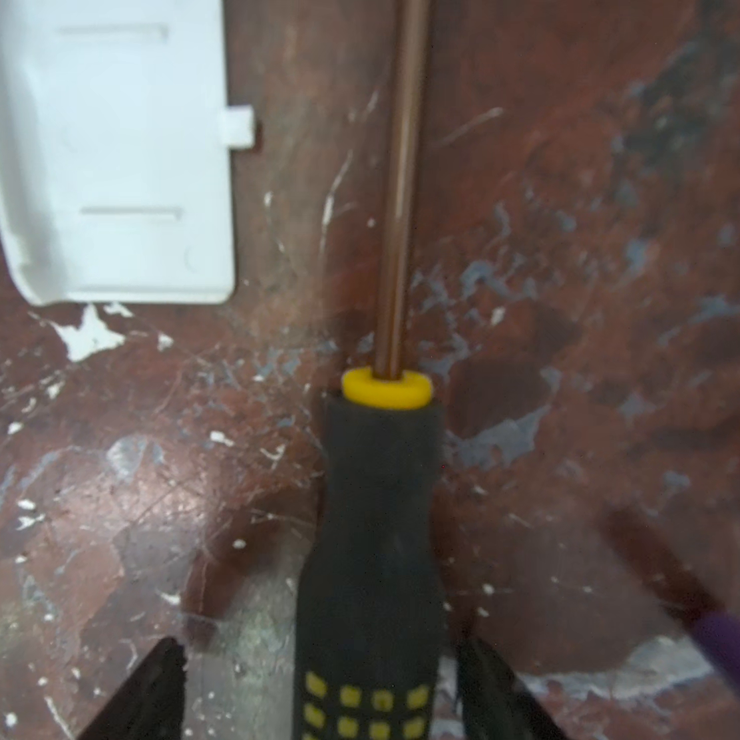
Find the left/right offset of the screwdriver relative to the tips of the gripper. Give it in cm.
right by 0.9 cm
Give the up/down error between the gripper's forward axis and the screwdriver, measured in the wrist camera view. Give it in cm.
up by 2.7 cm
